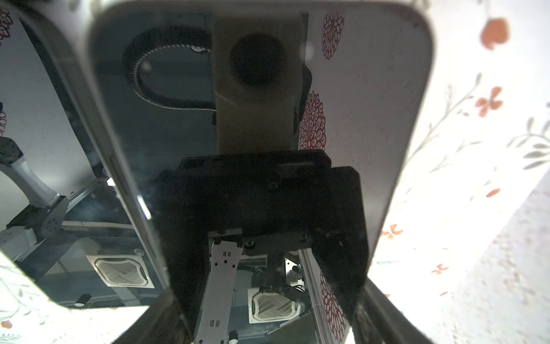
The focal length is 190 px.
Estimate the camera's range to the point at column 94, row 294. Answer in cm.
11.8 centimetres
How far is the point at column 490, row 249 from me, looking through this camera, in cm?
18.1 centimetres
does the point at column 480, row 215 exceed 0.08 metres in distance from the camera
yes
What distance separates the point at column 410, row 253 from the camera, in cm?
13.0 centimetres
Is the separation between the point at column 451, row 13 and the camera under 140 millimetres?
yes
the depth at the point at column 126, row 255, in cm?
9.9 centimetres
